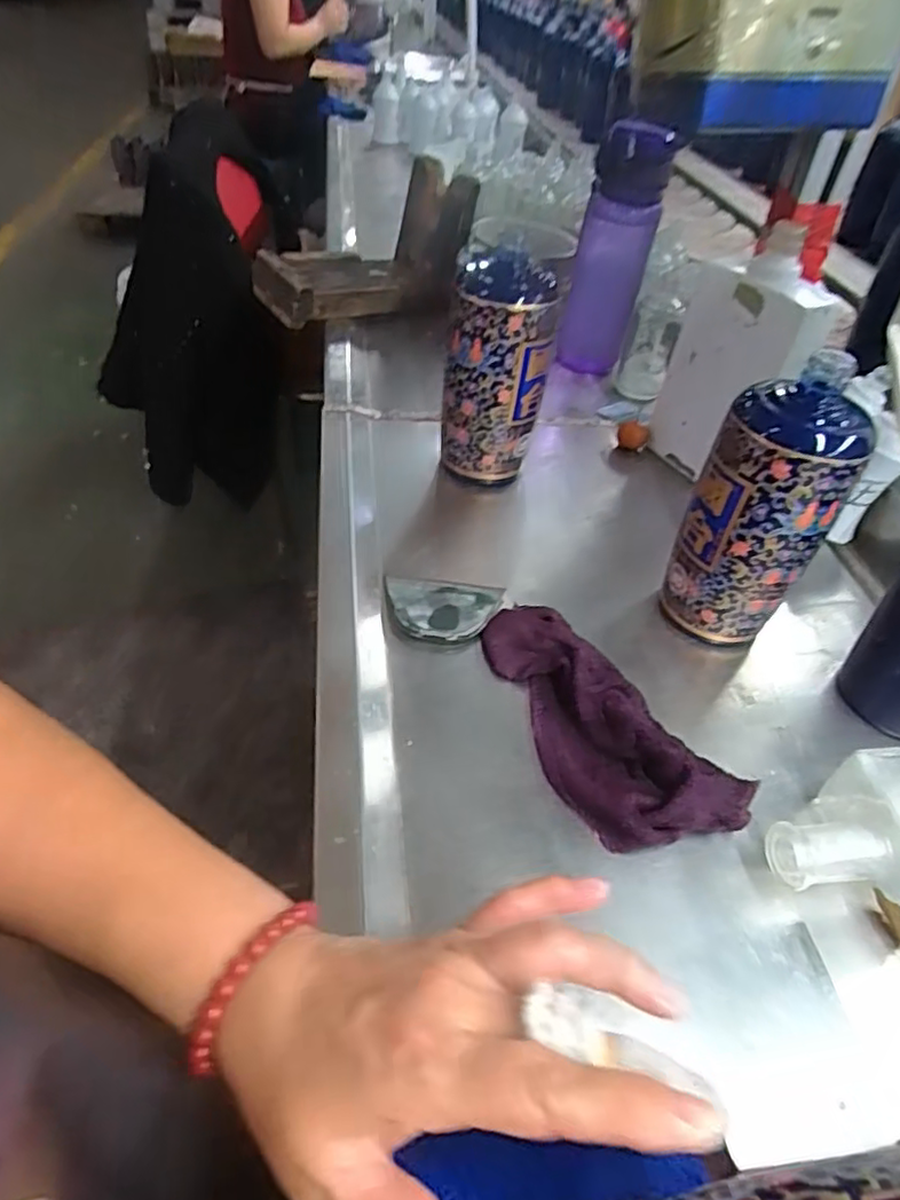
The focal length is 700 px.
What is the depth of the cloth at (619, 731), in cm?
41.0
